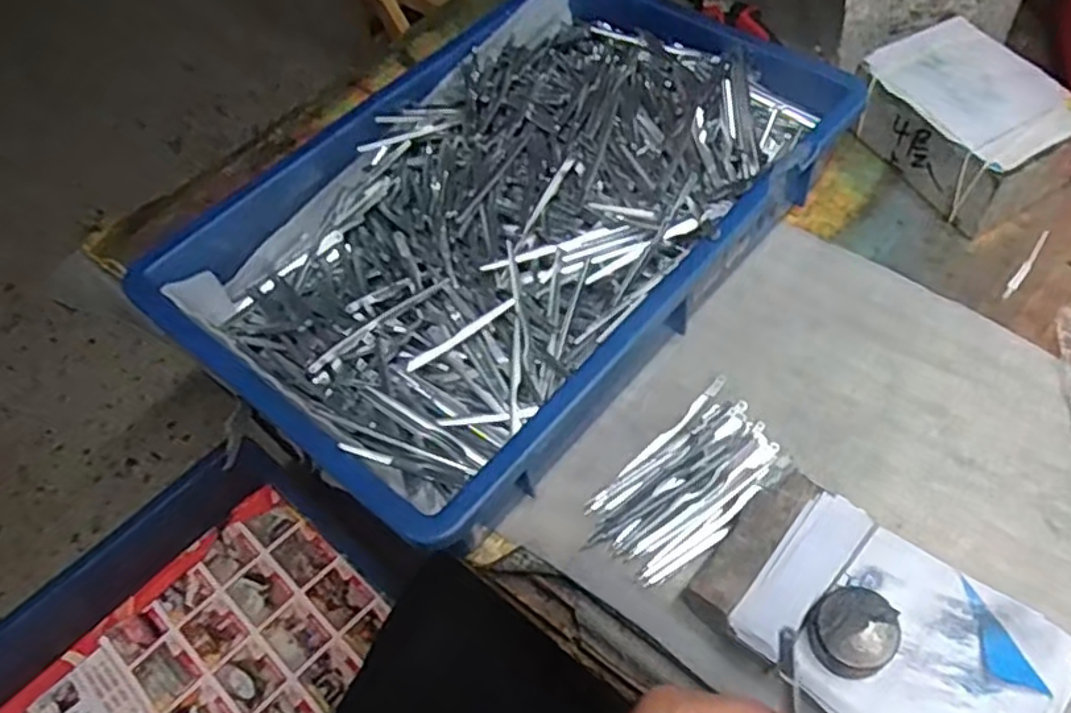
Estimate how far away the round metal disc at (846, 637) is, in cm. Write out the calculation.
Edge pixels: (803, 630), (901, 630)
Physical span ≈ 4.6 cm
Span in the image = 901 - 803 = 98 px
Focal length ≈ 770 px
Depth = focal length · physical span / span in the image = 770 · 4.6 / 98 = 36.1 cm
